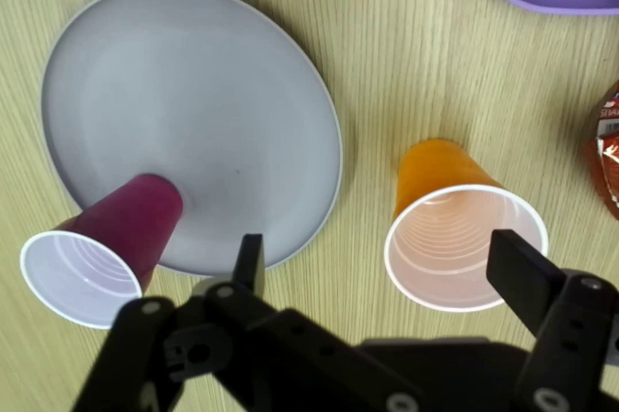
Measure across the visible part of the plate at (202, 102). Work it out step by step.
Real size ≈ 26.5 cm
Edge pixels: (44, 137), (340, 137)
Size in the image = 340 − 44 = 296 px
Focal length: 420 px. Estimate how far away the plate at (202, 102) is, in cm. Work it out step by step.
Depth = focal length × real size ÷ size in the image = 420 × 26.5 ÷ 296 = 37.6 cm
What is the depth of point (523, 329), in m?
0.415
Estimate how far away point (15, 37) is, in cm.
35.2
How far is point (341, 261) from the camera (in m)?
0.411
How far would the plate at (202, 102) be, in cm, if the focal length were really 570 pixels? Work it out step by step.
Depth = focal length × real size ÷ size in the image = 570 × 26.5 ÷ 296 = 51.0 cm
